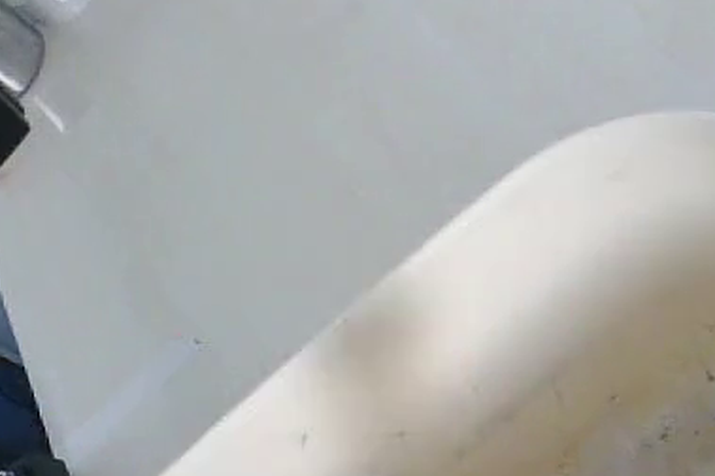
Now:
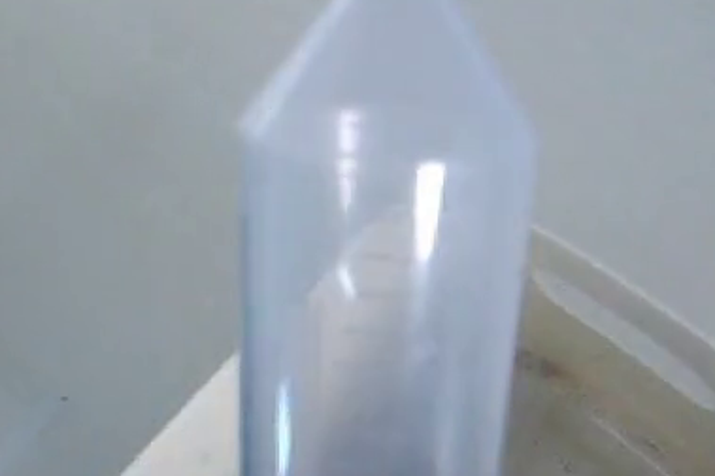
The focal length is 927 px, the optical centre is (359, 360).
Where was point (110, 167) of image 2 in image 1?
[287, 84]
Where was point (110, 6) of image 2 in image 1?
out of view
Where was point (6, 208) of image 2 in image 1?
[175, 125]
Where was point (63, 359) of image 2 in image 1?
[205, 296]
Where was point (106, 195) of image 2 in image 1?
[278, 116]
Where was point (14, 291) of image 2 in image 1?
[169, 216]
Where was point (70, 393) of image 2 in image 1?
[207, 335]
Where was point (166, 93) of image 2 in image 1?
[360, 2]
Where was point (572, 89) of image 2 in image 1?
out of view
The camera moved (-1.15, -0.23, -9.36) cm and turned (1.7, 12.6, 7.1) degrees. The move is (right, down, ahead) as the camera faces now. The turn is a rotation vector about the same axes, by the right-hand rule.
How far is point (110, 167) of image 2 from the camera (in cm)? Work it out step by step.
Match in image 1: (287, 84)
Lens distortion: small
Corrected for the turn = (287, 84) rotated by (-1.7, -12.6, -7.1) degrees = (43, 126)
Shift in x = 43 - 110 = -67 px
Pixels from centre = 43 - 359 = -316 px
Depth = (focal length · move right - pixels from centre · move ahead) / shift = (927 · (-1.15) - (-316) · (-9.36)) / (-67) = (-1066.05 - 2957.76) / (-67) = -4023.81 / (-67) = 60.1 cm
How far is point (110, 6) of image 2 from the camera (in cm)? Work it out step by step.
Match in image 1: out of view, so can't triangulate
Estimated depth ≈ 65.8 cm
